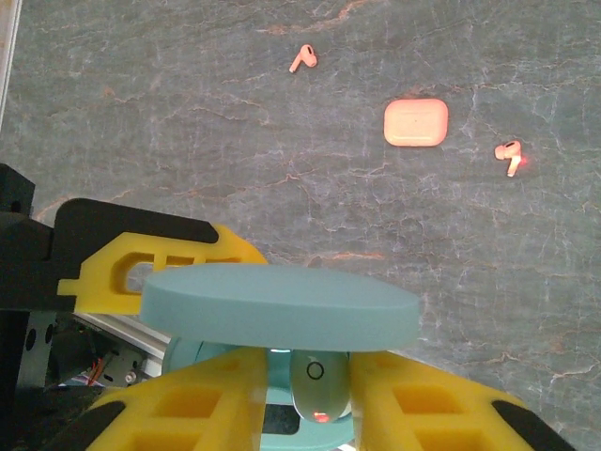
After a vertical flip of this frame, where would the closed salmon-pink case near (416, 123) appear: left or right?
right
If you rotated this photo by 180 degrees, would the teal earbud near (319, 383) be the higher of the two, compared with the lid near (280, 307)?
yes
